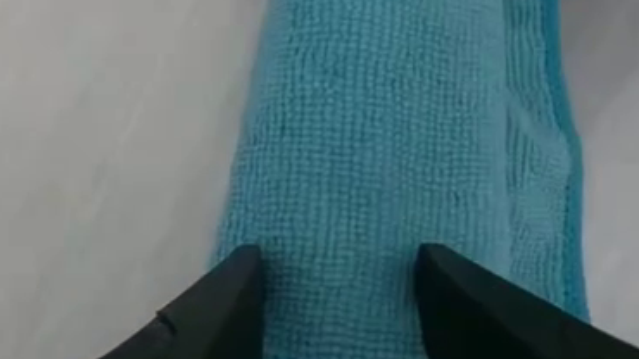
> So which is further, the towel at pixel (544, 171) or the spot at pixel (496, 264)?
the towel at pixel (544, 171)
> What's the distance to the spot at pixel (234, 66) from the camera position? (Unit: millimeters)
~161 millimeters
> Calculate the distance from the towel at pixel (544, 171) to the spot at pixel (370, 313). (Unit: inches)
~2.6 inches
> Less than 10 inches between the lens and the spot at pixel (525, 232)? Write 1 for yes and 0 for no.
1
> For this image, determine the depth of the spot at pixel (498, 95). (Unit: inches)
~5.2 inches
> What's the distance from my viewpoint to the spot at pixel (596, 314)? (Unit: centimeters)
~15.0 centimeters
